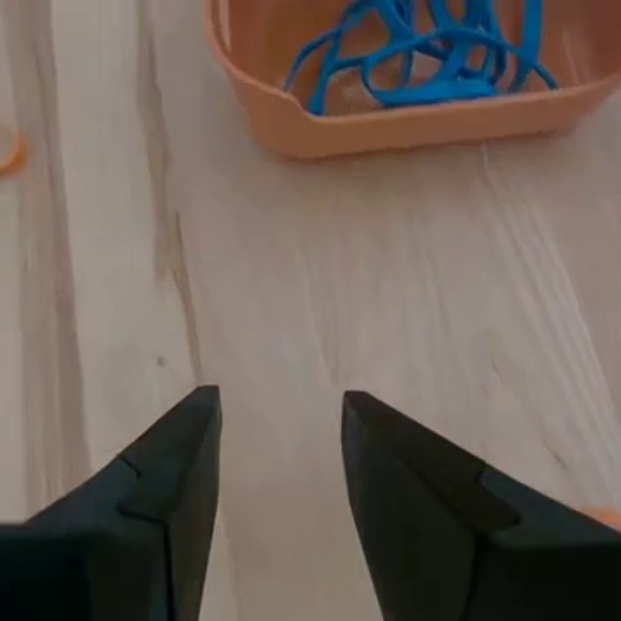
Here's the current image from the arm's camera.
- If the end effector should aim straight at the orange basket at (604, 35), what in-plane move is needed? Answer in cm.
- Before approaching the orange basket at (604, 35), the arm must first move 13.3 centimetres to the right and 8.2 centimetres up.
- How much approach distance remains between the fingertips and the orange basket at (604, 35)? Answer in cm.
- For the fingertips to be even with the orange basket at (604, 35), the arm must advance 14.3 centimetres.
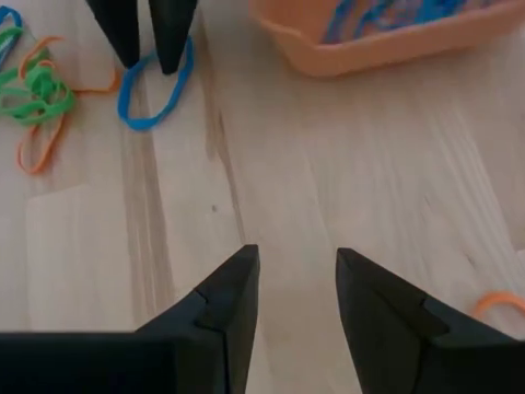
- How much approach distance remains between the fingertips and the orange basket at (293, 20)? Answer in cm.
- For the fingertips to be even with the orange basket at (293, 20), the arm must advance 15.8 centimetres.
